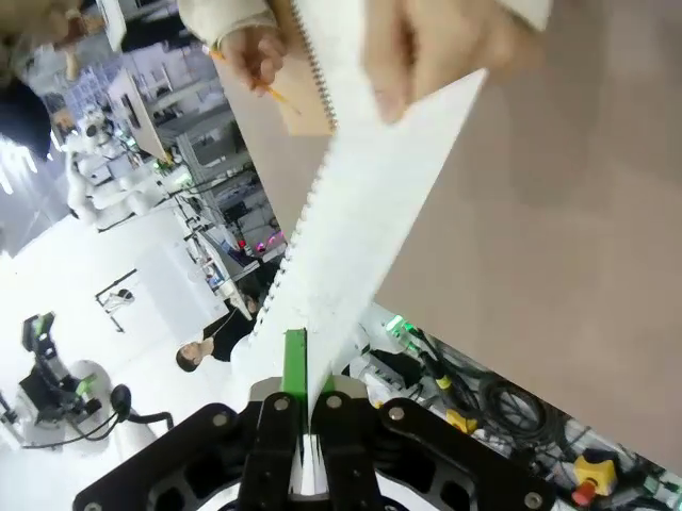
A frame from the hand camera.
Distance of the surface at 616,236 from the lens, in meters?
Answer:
Roughly 0.240 meters.
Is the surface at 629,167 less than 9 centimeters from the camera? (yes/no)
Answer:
No.
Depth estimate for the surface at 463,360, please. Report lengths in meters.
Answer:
0.811 meters or so.
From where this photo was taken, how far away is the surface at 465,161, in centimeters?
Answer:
I'd say 33.1 centimeters.
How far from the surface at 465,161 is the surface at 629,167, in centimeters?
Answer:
About 15.4 centimeters, straight-line.
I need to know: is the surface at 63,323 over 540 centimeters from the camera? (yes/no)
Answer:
No.
